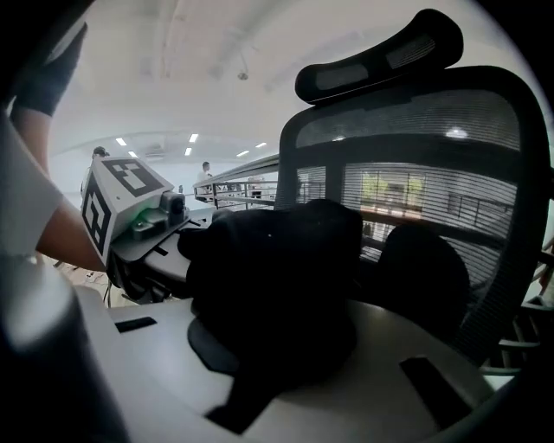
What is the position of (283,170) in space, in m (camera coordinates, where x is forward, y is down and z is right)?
(0.333, -0.131, 0.017)

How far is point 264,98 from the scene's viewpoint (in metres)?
2.833

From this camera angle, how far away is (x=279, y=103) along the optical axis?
3.130 m

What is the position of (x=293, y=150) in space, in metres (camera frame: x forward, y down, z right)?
(0.313, -0.180, 0.041)

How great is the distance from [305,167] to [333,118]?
0.123 meters

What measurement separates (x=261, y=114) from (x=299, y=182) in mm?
4136

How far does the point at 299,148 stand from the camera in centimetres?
29.7

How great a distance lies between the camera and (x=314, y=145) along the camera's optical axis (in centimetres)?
26.7

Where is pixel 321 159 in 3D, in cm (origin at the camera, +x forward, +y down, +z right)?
(25.6, -12.8, 9.5)

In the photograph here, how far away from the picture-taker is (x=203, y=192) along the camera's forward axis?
8.242ft

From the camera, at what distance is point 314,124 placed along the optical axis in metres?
0.260

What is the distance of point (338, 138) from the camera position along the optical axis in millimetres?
223

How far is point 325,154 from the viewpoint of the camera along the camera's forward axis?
0.248 m

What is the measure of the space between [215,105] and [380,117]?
3634 mm

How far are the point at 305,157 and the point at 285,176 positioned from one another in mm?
72

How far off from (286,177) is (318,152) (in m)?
0.101

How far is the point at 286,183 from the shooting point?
1.070 feet
